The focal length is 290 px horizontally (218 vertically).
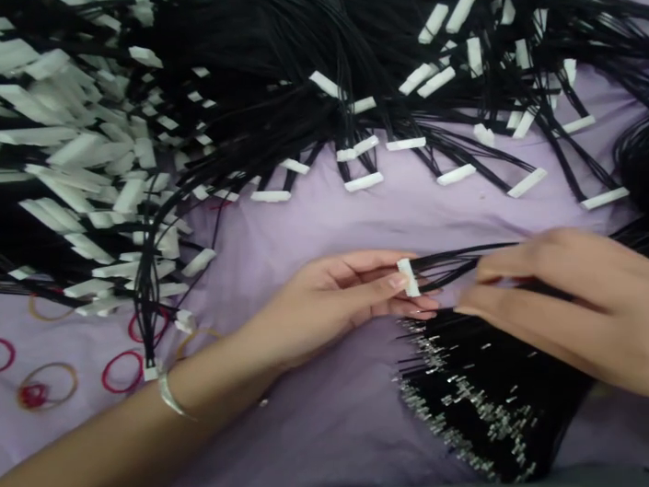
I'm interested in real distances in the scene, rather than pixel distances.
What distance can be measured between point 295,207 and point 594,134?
25.8cm

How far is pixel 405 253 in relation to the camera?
7.43 inches

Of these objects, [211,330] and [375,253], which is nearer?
[375,253]

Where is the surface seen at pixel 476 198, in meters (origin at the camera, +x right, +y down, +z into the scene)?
(0.122, -0.049, 0.216)

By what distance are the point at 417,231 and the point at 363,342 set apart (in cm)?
11.8

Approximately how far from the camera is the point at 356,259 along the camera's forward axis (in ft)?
0.628

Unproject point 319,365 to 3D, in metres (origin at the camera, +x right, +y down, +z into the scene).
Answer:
(-0.002, 0.118, 0.213)

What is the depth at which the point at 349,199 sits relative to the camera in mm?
244

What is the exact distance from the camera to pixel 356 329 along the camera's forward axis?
0.208m

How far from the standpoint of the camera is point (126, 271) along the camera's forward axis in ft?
0.685

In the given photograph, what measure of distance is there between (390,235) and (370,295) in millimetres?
77

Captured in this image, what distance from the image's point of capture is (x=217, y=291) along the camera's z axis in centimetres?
24.6

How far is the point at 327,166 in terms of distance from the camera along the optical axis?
0.836 feet

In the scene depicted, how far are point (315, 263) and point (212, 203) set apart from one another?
135 mm

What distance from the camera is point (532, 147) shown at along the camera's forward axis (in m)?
0.216

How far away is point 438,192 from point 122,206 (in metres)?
0.221

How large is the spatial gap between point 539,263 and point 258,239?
20.1 centimetres

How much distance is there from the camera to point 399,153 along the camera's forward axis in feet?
0.798

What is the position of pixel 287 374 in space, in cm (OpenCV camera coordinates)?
(-2.5, 12.7, 21.8)
